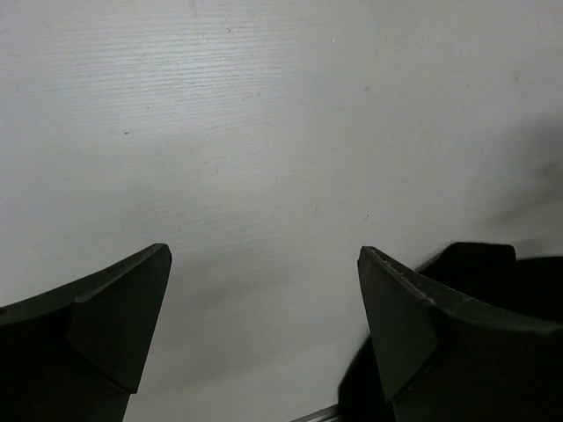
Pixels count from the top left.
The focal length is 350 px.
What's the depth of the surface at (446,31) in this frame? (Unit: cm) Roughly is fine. 33 centimetres
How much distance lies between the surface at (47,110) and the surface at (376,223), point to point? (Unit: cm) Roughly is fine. 29 centimetres
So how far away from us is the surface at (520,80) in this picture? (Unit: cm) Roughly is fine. 36 centimetres
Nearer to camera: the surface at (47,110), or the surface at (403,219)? The surface at (47,110)
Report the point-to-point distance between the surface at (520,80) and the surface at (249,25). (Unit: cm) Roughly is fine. 30 centimetres
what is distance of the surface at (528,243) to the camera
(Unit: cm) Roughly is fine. 40 centimetres
